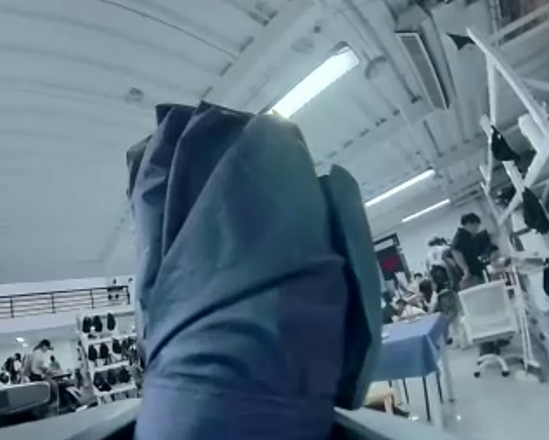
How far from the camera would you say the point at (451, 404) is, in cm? Around 173.4 cm.
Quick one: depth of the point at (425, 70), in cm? Maybe 200.3 cm.
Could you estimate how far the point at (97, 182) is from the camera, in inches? The point at (97, 182) sits about 93.2 in away.
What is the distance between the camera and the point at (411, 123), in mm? The depth is 2829 mm.
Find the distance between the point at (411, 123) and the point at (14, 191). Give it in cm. Best guess: 420.7 cm.
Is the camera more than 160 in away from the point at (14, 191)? no
